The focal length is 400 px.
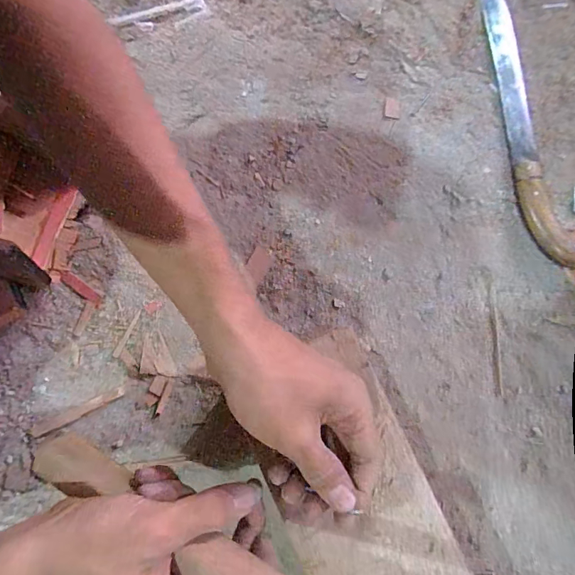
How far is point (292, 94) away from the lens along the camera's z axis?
43.2cm

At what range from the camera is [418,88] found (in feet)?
1.458

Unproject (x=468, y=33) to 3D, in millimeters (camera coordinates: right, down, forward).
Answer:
(207, -292, 473)

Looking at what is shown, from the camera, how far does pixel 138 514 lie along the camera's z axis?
209 millimetres

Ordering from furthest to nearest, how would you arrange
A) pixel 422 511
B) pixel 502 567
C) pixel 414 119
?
pixel 414 119, pixel 502 567, pixel 422 511

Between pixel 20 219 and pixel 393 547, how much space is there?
1.395 feet

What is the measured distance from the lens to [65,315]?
15.03 inches

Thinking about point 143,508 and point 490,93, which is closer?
point 143,508

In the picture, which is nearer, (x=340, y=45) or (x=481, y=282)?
(x=481, y=282)

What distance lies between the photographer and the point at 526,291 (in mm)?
413

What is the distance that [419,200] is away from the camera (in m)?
0.414

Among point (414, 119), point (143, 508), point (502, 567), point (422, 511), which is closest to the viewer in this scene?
point (143, 508)

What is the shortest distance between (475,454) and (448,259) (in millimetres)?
181

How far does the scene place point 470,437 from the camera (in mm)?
376

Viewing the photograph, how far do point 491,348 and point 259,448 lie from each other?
239 millimetres

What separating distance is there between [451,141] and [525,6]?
0.715 ft

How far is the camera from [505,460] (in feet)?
1.229

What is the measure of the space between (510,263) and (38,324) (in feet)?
1.535

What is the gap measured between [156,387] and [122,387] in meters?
0.031

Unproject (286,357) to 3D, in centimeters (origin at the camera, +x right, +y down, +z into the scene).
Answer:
(-0.1, 3.8, 22.3)

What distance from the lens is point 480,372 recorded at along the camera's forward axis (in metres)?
0.388

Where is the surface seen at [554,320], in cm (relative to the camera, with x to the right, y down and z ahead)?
(26.4, 3.3, 41.3)

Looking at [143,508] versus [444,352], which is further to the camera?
[444,352]
